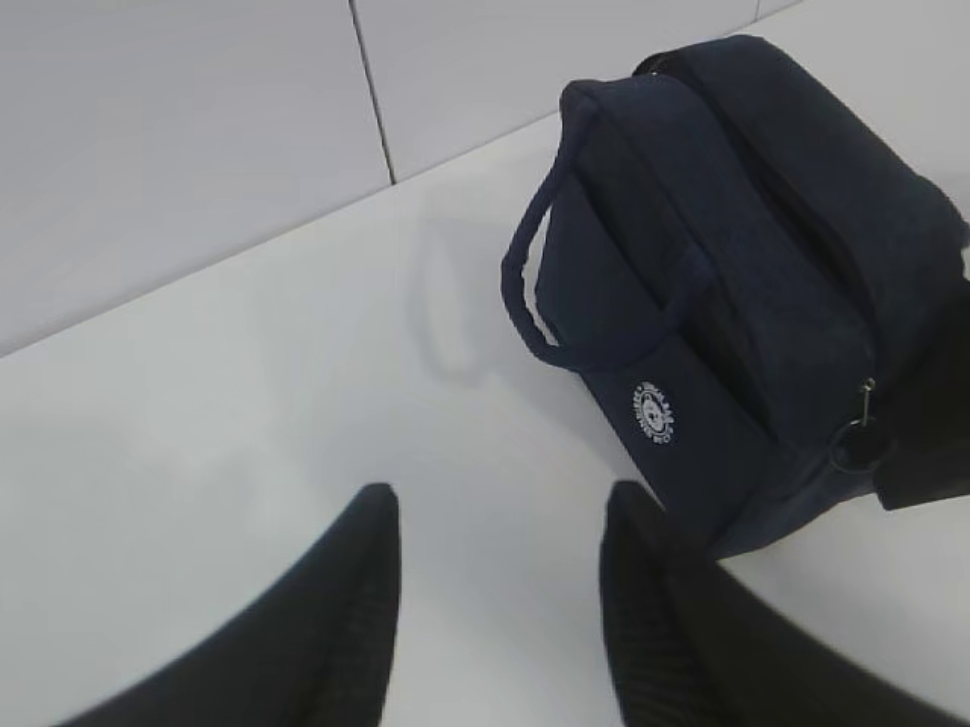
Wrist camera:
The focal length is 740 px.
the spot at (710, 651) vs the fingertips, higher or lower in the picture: lower
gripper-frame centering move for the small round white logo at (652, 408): right by 80 mm, down by 91 mm
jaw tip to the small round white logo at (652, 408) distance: 267 mm
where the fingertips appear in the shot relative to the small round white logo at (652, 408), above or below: below
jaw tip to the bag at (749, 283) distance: 205 mm
